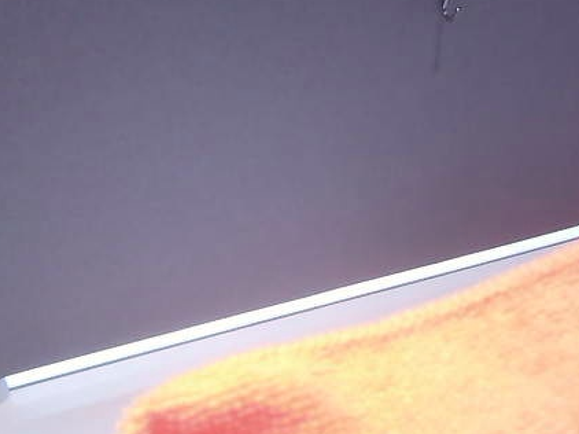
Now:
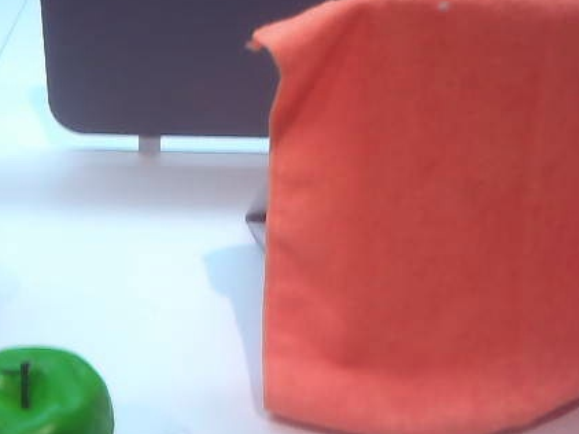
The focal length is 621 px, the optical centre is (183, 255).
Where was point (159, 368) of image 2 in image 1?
out of view
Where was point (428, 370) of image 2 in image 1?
out of view
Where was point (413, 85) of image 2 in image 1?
out of view
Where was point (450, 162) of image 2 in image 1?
out of view
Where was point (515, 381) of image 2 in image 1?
out of view
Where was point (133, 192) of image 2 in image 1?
out of view
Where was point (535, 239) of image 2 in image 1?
out of view
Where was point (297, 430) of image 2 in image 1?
out of view
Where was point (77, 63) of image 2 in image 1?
out of view
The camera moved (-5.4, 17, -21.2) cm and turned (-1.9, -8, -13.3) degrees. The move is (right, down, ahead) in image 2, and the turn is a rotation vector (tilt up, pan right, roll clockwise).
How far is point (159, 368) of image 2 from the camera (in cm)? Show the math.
Match in image 1: out of view, so can't triangulate
Depth ≈ 39.3 cm
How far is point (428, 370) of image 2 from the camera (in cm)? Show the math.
Match in image 1: out of view, so can't triangulate
Depth ≈ 35.8 cm
